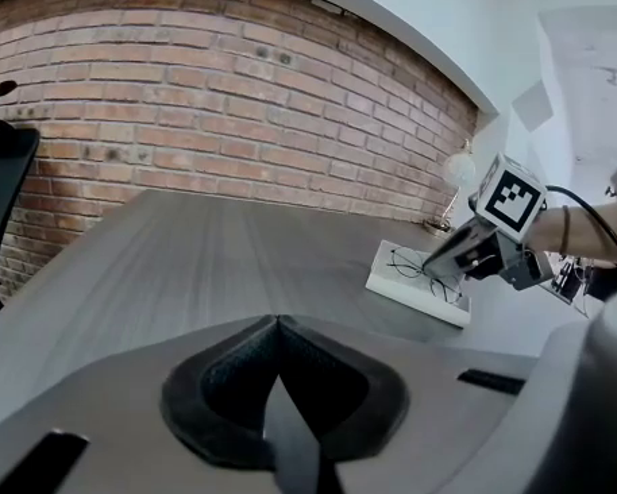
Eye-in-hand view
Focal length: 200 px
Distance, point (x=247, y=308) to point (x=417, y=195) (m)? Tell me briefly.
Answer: A string stretched from point (x=247, y=308) to point (x=417, y=195) would measure 0.917 m.
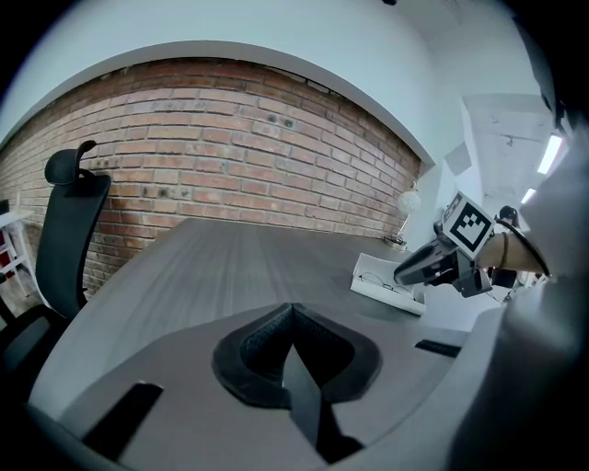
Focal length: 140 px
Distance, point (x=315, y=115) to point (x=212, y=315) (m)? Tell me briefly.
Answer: A string stretched from point (x=315, y=115) to point (x=212, y=315) would measure 0.744 m.
